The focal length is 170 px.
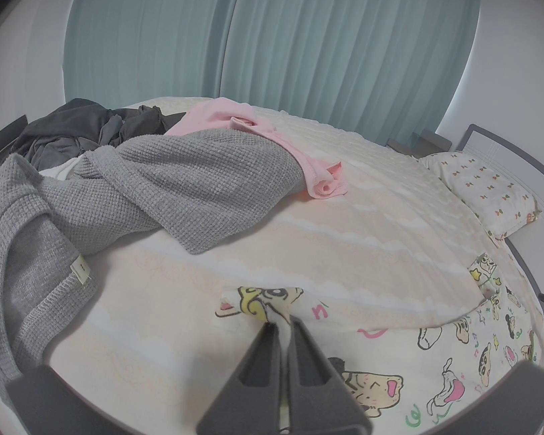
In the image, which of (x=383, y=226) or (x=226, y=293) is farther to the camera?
(x=383, y=226)

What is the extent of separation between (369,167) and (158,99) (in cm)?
109.5

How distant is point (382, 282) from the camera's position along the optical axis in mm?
141

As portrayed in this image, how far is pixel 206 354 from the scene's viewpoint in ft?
0.28

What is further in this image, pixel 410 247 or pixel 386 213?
pixel 386 213

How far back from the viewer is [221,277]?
0.414 feet

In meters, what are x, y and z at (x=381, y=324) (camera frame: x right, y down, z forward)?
(0.086, 0.085, 0.107)

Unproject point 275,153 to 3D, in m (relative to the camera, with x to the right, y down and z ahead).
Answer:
(0.002, -0.058, 0.154)

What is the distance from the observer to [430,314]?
11.4cm

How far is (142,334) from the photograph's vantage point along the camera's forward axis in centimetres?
8.3

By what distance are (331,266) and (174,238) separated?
14.6 centimetres

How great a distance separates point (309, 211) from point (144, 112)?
380 millimetres

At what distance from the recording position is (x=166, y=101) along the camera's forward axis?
0.70 meters

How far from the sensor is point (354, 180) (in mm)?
310

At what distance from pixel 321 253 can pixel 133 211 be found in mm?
170

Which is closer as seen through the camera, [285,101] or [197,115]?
[197,115]

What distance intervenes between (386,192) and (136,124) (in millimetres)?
486

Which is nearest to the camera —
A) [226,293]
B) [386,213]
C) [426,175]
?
[226,293]

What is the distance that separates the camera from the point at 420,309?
0.387 feet

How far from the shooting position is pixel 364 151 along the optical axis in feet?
1.90

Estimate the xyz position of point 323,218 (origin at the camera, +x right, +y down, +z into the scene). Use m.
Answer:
(0.061, 0.001, 0.204)

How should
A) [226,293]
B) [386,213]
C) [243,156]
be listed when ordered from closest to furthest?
[226,293] < [243,156] < [386,213]

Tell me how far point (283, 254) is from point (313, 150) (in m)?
0.29
